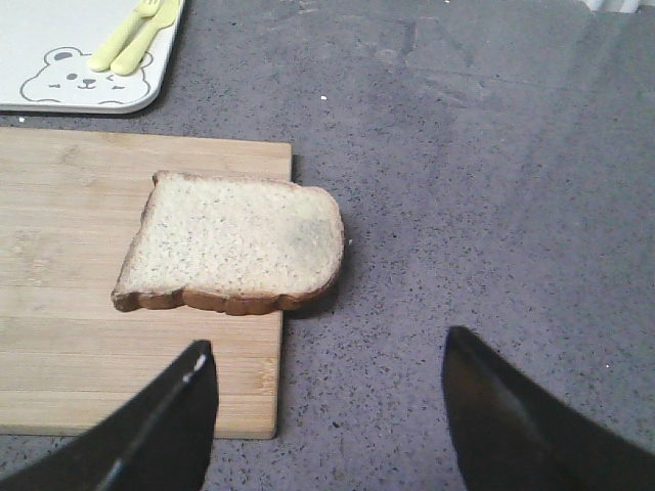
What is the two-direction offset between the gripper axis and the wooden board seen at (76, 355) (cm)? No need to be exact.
left 15, down 10
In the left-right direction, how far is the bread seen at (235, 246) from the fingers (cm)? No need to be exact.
left 6
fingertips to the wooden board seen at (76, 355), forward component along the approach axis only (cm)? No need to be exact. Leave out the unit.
15
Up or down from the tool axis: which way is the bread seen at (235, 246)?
down
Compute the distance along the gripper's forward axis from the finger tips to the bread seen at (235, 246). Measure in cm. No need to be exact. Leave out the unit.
21
